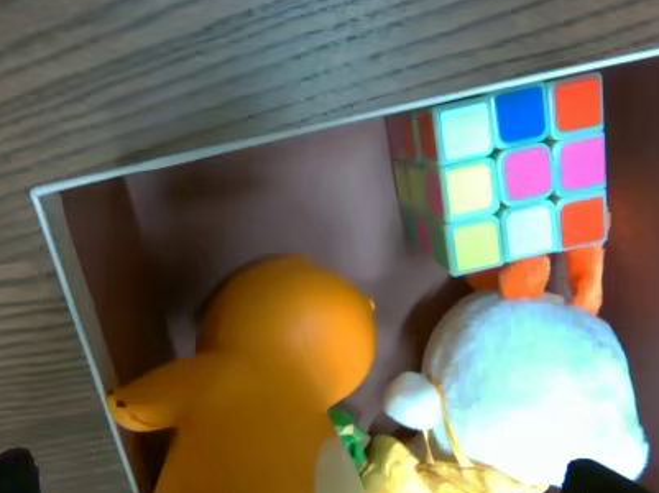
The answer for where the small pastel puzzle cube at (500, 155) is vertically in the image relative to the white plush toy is up.
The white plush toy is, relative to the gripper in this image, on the right.
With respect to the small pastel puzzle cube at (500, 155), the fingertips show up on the left side of the frame.
